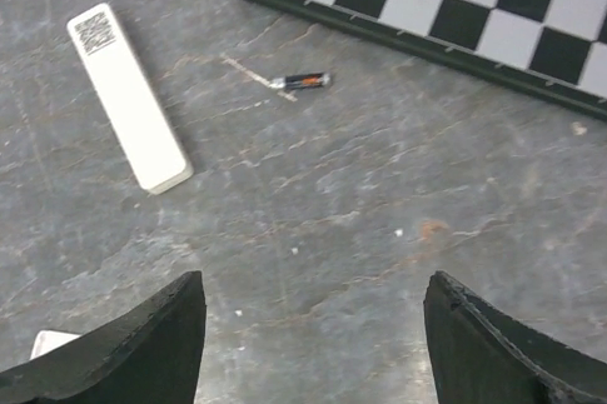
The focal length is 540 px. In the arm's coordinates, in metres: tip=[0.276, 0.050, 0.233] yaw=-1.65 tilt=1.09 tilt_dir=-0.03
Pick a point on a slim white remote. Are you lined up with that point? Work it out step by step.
Slim white remote: pixel (152, 146)
Spot straight below the gripper: (348, 310)
Gap right in the picture ≈ -0.134 m
Gap up in the picture ≈ 0.112 m
Picture right, in the arm's axes = (cos(yaw), sin(yaw)) = (cos(-1.65), sin(-1.65)) = (-0.079, -0.997)
Picture up, in the arm's axes = (-sin(yaw), cos(yaw)) = (0.997, -0.079)
Move = gap right · picture right + gap up · picture up = -0.134 · (-0.079, -0.997) + 0.112 · (0.997, -0.079) = (0.122, 0.125) m
New position = tip + move = (0.276, 0.050) + (0.122, 0.125) = (0.398, 0.175) m
Distance to move = √(0.122² + 0.125²) = 0.175 m
Lined up (within 0.02 m)? 0.175 ≥ 0.02, so no
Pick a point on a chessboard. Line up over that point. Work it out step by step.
Chessboard: pixel (542, 3)
Spot straight below the gripper: (348, 310)
Gap right in the picture ≈ 0.137 m
Gap up in the picture ≈ 0.207 m
Picture right, in the arm's axes = (cos(yaw), sin(yaw)) = (cos(-1.65), sin(-1.65)) = (-0.079, -0.997)
Picture up, in the arm's axes = (-sin(yaw), cos(yaw)) = (0.997, -0.079)
Move = gap right · picture right + gap up · picture up = 0.137 · (-0.079, -0.997) + 0.207 · (0.997, -0.079) = (0.196, -0.153) m
New position = tip + move = (0.276, 0.050) + (0.196, -0.153) = (0.472, -0.103) m
Distance to move = √(0.196² + (-0.153)²) = 0.249 m
Lined up before moving (within 0.02 m)? 0.249 ≥ 0.02, so no
